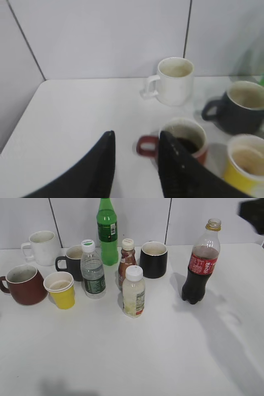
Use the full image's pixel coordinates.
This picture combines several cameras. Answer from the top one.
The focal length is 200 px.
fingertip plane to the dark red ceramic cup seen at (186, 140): 0.21 meters
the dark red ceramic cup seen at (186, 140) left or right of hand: right
